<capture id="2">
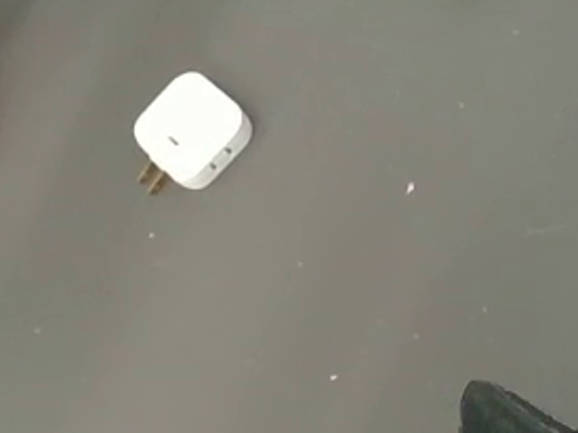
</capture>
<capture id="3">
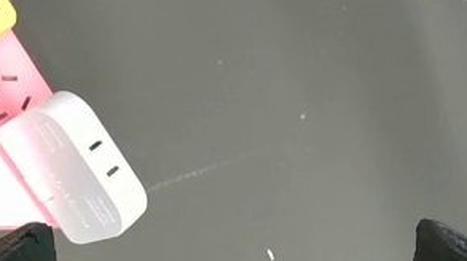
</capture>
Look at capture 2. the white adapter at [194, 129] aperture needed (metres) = 0.069
